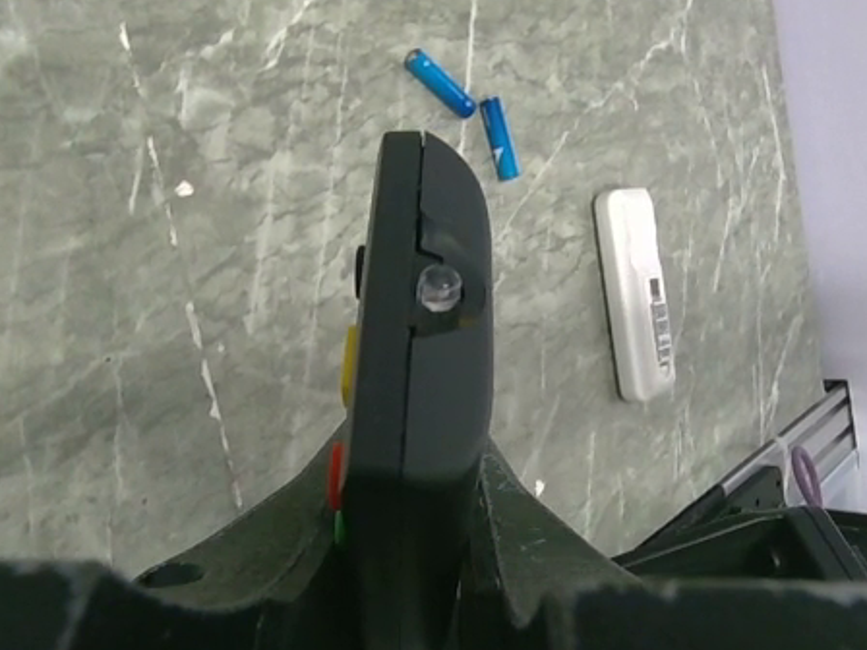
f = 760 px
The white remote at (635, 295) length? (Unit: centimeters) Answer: 13.1
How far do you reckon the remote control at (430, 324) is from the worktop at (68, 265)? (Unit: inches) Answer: 8.8
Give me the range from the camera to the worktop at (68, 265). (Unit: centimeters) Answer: 25.6
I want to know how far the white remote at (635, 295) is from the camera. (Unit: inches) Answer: 18.2
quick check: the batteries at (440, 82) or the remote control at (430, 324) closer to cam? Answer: remote control
